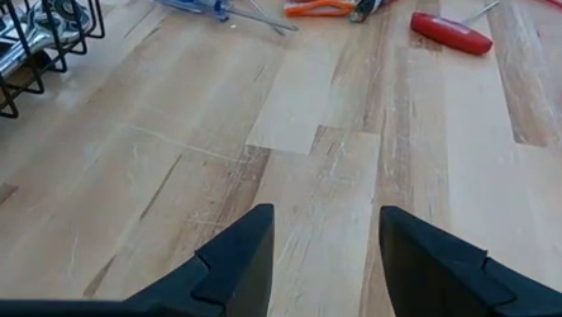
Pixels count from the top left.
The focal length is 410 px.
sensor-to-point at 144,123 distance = 29.8cm
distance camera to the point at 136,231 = 23.2cm
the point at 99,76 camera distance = 34.1cm
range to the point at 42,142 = 28.3cm
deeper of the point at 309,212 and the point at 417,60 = the point at 417,60
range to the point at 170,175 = 26.2cm
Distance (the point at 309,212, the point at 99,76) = 21.8cm
